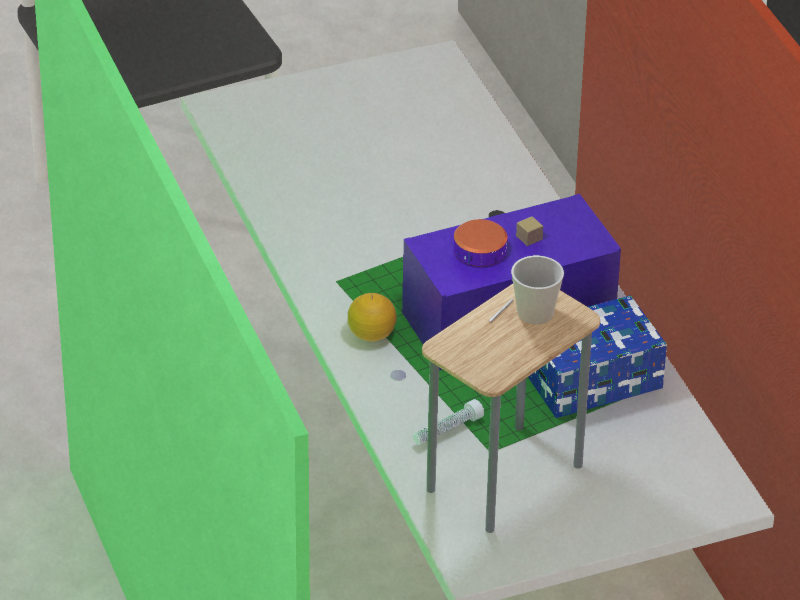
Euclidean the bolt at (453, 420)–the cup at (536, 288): 0.38 meters
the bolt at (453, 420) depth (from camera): 4.82 meters
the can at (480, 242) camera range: 4.89 meters
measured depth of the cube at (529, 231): 4.92 meters
